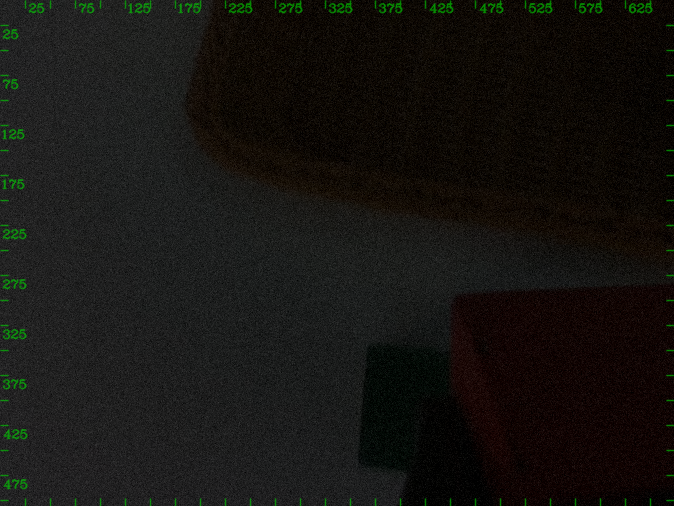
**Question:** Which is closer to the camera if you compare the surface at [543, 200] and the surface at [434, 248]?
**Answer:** The surface at [543, 200].

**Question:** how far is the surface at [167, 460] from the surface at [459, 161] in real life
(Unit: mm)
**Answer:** Approx. 206 millimeters.

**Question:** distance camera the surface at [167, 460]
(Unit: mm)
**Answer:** Approx. 316 millimeters.

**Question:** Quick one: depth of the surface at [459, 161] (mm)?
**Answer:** Approx. 326 millimeters.

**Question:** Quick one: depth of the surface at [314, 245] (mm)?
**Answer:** Approx. 335 millimeters.

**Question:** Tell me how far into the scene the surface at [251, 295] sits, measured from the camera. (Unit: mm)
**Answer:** Approx. 332 millimeters.

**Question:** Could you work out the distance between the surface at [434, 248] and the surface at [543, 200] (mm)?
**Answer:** Approx. 78 millimeters.

